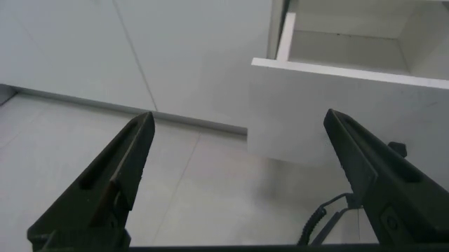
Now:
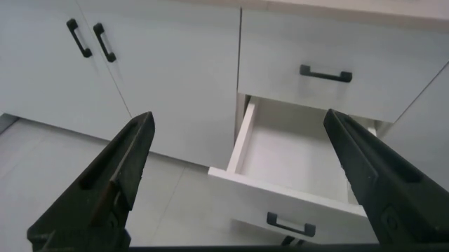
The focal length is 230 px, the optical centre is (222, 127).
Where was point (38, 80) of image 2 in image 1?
[30, 23]
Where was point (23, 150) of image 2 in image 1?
[21, 124]
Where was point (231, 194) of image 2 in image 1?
[280, 100]
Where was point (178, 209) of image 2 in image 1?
[196, 176]
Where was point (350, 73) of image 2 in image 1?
out of view
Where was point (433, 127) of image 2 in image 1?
out of view
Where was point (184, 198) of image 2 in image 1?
[203, 164]
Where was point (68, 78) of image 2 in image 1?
[63, 14]
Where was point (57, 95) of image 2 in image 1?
[53, 44]
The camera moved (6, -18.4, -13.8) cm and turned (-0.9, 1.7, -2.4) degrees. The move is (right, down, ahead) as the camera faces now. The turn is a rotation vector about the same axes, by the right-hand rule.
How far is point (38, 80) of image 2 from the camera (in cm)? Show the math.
In image 1: (30, 23)
Lens distortion: small
Without the rotation = (30, 23) rotated by (0.9, -1.7, 2.4) degrees = (21, 7)
Shift in y = 7 - 80 = -73 px
Pixels from centre = 7 - 127 = -120 px
Depth = (focal length * move down - pixels from centre * move ahead) / shift = (230 * (-18.4) - (-120) * (-13.8)) / (-73) = (-4232 - 1656) / (-73) = -5888 / (-73) = 80.7 cm
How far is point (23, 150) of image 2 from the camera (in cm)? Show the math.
In image 1: (21, 124)
Lens distortion: small
Without the rotation = (21, 124) rotated by (0.9, -1.7, 2.4) degrees = (9, 111)
Shift in y = 111 - 150 = -39 px
Pixels from centre = 111 - 127 = -16 px
Depth = (focal length * move down - pixels from centre * move ahead) / shift = (230 * (-18.4) - (-16) * (-13.8)) / (-39) = (-4232 - 220.8) / (-39) = -4452.8 / (-39) = 114.2 cm
